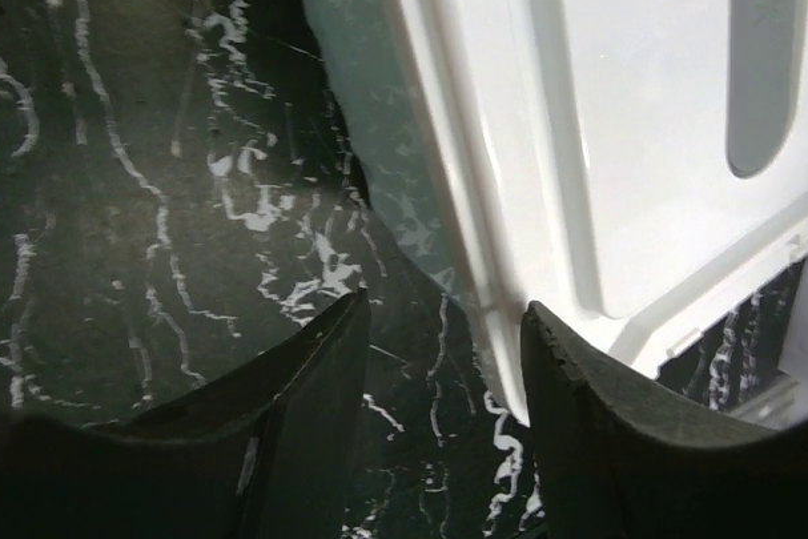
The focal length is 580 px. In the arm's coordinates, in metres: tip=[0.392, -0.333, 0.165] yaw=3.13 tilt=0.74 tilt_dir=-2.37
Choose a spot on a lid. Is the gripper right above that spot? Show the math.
Lid: pixel (662, 56)
Where the gripper would land: (272, 175)
Offset right in the picture ≈ 0.059 m
Offset up in the picture ≈ 0.060 m
Picture right, in the arm's axes = (cos(yaw), sin(yaw)) = (cos(3.13), sin(3.13)) = (-1.000, 0.012)
Picture up, in the arm's axes = (-sin(yaw), cos(yaw)) = (-0.012, -1.000)
Move = offset right × picture right + offset up × picture up = 0.059 × (-1.000, 0.012) + 0.060 × (-0.012, -1.000) = (-0.060, -0.059) m
Goal = tip + move = (0.392, -0.333) + (-0.060, -0.059) = (0.332, -0.392) m
Length of the move = √((-0.060)² + (-0.059)²) = 0.084 m
Lined up (within 0.02 m)? 0.084 ≥ 0.02, so no
